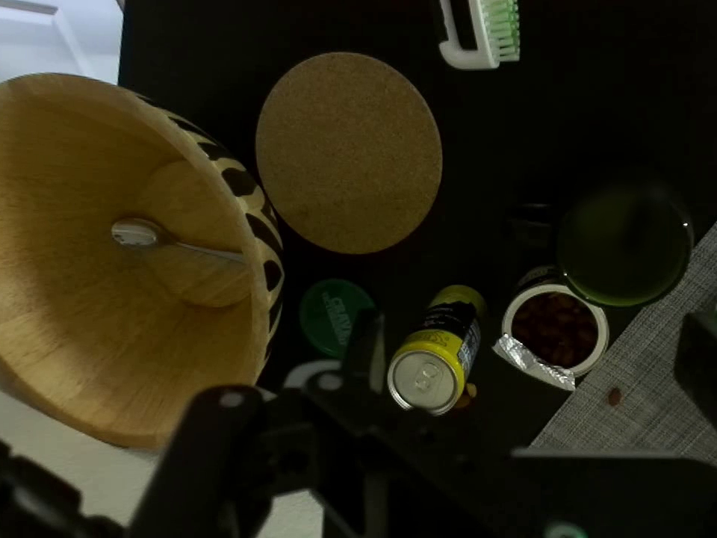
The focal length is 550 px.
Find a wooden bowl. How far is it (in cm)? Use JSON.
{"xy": [117, 326], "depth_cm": 55.8}
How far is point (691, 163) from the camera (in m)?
0.45
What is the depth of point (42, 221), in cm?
51.7
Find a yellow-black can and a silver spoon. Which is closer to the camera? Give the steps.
Yellow-black can: at (429, 368), depth: about 39.4 cm
Silver spoon: at (137, 232), depth: about 56.8 cm
Compare the depths: 39.4 < 56.8
Closer to the camera: yellow-black can
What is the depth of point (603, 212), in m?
0.37
